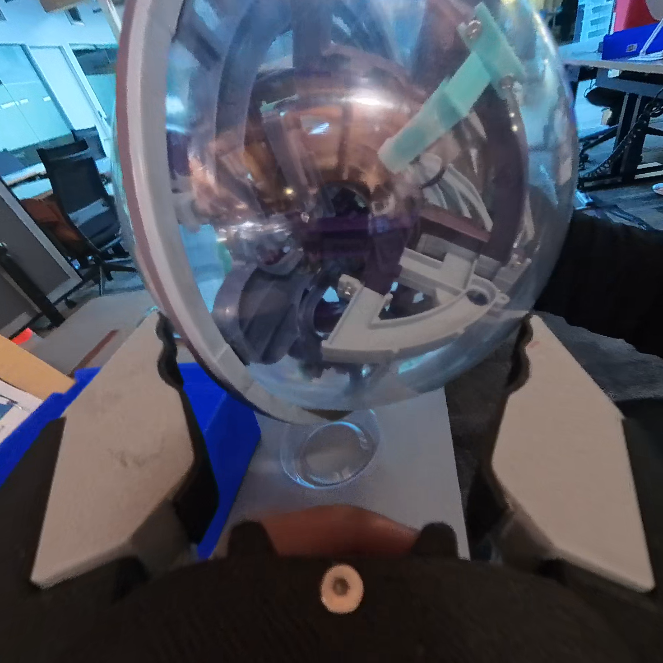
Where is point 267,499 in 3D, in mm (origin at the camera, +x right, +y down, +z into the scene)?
(-60, 163, 354)

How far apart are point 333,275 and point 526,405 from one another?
5.9cm

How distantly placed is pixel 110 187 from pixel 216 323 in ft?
13.504

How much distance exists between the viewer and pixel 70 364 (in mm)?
652

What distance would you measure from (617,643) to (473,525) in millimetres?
30

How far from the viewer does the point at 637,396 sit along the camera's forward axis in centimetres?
117.4

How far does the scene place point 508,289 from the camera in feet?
0.356

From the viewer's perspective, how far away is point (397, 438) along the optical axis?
37.6cm

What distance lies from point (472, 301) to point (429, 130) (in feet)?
0.158

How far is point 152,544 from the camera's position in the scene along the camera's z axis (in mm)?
62

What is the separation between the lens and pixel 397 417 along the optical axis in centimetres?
39.6

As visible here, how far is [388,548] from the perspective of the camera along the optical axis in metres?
0.103

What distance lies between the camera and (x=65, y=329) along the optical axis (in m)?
0.770

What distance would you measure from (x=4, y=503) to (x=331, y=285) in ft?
0.263

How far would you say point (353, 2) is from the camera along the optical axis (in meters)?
0.099

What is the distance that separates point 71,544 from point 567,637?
73 mm

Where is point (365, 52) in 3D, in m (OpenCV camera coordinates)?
(0.010, -0.075, 0.099)

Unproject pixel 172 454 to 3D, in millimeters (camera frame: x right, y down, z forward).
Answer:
(-31, 25, 74)
